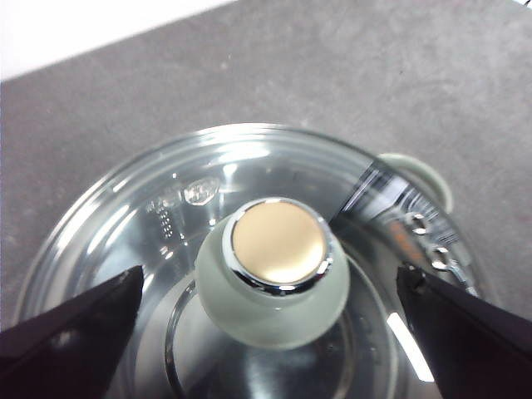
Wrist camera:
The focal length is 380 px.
* **the knob located at [276, 278] alignment move from the tool axis:** Right 0.2 cm and down 1.1 cm.
* **the knob located at [276, 278] camera distance:** 15.2 cm.
